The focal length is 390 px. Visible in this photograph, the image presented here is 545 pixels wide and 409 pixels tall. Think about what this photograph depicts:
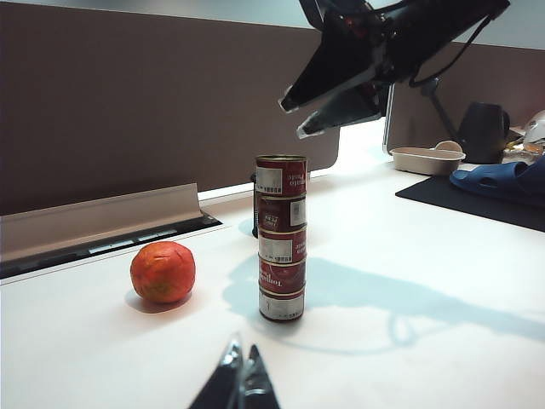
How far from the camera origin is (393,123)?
110.6 centimetres

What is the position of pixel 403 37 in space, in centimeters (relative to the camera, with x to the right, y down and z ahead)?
(10.5, -14.3, 32.9)

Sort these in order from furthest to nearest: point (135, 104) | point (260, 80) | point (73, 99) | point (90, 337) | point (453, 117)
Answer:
1. point (453, 117)
2. point (260, 80)
3. point (135, 104)
4. point (73, 99)
5. point (90, 337)

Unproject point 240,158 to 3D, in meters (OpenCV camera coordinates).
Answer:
(-0.084, -0.099, 0.823)

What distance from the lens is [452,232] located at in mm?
674

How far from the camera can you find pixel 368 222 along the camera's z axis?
707 mm

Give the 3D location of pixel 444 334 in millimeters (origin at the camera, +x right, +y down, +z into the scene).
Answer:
(176, 137, 413)

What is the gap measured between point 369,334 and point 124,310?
27.4cm

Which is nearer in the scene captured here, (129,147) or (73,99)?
(73,99)

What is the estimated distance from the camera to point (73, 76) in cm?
59.5

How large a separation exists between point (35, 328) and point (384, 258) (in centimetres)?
44.8

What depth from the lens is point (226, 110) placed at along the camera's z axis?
768 mm

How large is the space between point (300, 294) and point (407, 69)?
0.822ft

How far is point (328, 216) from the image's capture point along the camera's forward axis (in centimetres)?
73.8

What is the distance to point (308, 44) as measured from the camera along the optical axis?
840 millimetres

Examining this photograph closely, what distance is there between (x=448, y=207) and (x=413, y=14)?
54.0cm

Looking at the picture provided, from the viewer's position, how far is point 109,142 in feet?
2.148

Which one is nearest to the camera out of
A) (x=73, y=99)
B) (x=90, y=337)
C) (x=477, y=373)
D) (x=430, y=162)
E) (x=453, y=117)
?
(x=477, y=373)

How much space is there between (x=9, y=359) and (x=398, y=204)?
688mm

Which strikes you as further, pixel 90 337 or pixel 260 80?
pixel 260 80

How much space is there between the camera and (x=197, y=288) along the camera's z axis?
48.9cm

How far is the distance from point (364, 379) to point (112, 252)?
1.335 ft

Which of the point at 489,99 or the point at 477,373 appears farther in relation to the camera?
the point at 489,99
